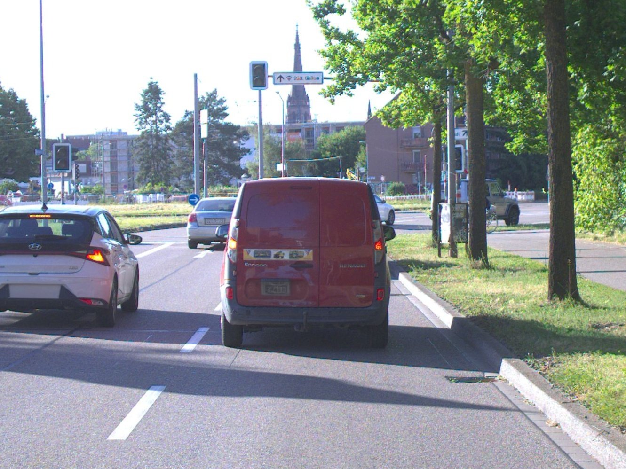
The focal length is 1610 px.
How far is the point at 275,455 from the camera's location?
9.87 metres

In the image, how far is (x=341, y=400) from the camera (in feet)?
41.6

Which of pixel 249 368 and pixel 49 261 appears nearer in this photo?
pixel 249 368

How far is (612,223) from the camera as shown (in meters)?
43.2

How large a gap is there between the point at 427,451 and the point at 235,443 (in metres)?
1.23

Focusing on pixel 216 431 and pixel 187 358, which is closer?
pixel 216 431

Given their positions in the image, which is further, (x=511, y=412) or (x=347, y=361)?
(x=347, y=361)

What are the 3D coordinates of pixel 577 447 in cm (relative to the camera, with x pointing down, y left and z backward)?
(136, -169, -1033)

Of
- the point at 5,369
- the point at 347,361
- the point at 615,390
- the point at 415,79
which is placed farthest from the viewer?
the point at 415,79

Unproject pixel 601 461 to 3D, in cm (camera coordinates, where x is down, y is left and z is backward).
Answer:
(137, -174, -972)

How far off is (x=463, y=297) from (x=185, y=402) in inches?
433

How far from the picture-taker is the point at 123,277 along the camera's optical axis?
18.9 metres

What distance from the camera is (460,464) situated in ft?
31.7

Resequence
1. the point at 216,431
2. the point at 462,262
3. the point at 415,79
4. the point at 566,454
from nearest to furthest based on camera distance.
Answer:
the point at 566,454 < the point at 216,431 < the point at 462,262 < the point at 415,79

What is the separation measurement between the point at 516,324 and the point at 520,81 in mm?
15040

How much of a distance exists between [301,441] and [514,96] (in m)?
22.8

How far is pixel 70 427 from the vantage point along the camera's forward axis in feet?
36.4

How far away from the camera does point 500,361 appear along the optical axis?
15.7 m

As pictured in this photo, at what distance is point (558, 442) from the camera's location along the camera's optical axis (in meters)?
10.5

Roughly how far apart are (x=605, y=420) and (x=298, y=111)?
1820 inches

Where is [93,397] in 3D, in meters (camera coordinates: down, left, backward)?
(1.27, 1.72, -12.69)

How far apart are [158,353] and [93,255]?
239 centimetres

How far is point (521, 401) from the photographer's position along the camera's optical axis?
42.0 ft
